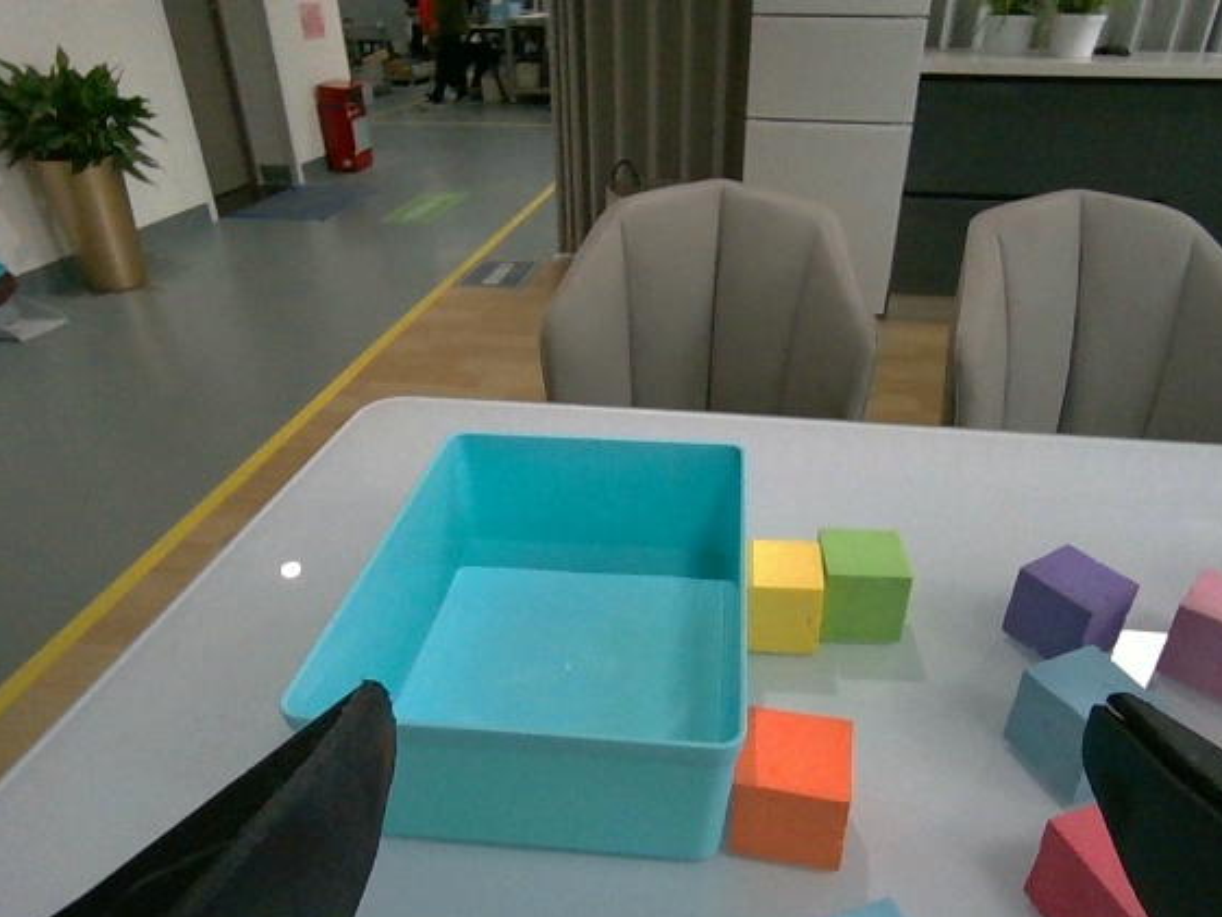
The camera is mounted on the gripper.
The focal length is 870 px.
- the orange foam cube at (793, 778)_width: 59 millimetres
- nearer item, the large turquoise plastic bin vs the orange foam cube at (793, 778): the orange foam cube
